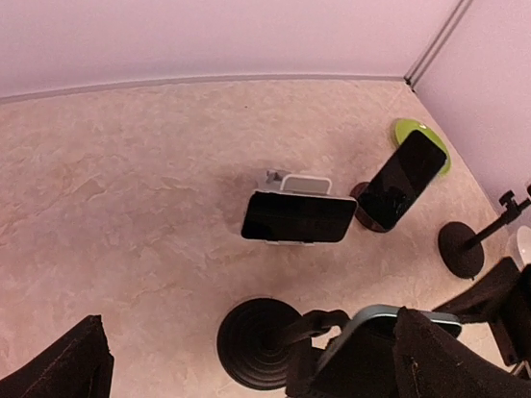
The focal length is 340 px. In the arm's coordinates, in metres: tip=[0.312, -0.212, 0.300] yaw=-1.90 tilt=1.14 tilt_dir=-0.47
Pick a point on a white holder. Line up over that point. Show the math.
White holder: pixel (305, 185)
Where the gripper would land: (175, 377)
Gap right in the picture ≈ 0.130 m
Gap up in the picture ≈ 0.214 m
Picture right, in the arm's axes = (cos(yaw), sin(yaw)) = (cos(-1.90), sin(-1.90)) = (-0.323, -0.946)
Picture up, in the arm's axes = (-sin(yaw), cos(yaw)) = (0.946, -0.323)
Move = gap right × picture right + gap up × picture up = 0.130 × (-0.323, -0.946) + 0.214 × (0.946, -0.323) = (0.160, -0.192) m
Goal = tip + move = (0.312, -0.212) + (0.160, -0.192) = (0.472, -0.404) m
Distance to move = √(0.160² + (-0.192)²) = 0.250 m
Lined up already (within 0.02 m)? 0.250 ≥ 0.02, so no
